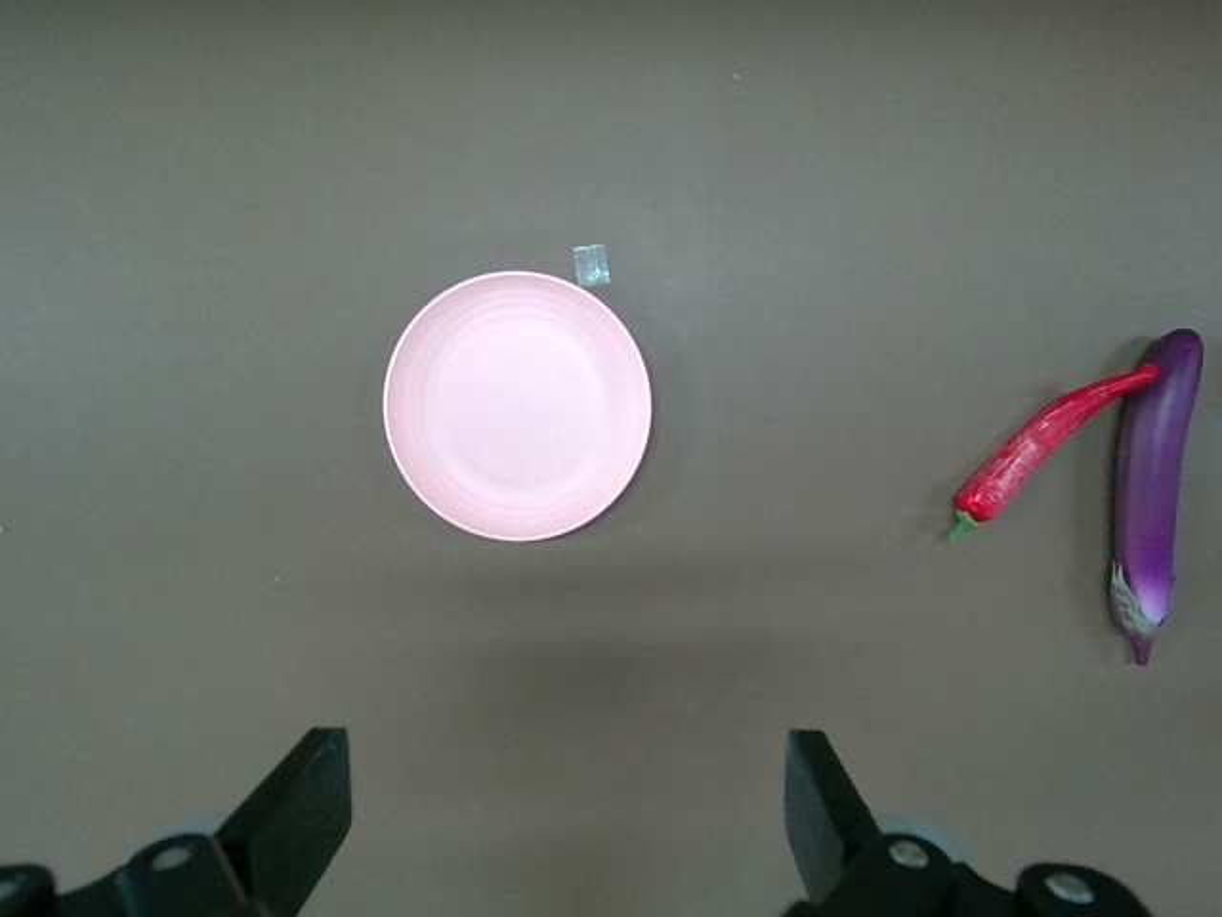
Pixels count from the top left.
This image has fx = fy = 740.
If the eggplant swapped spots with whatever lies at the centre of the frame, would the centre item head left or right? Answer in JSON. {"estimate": "right"}
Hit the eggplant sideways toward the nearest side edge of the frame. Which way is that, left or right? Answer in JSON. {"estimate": "right"}
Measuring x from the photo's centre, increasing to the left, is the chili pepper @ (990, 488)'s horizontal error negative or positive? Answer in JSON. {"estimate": "negative"}
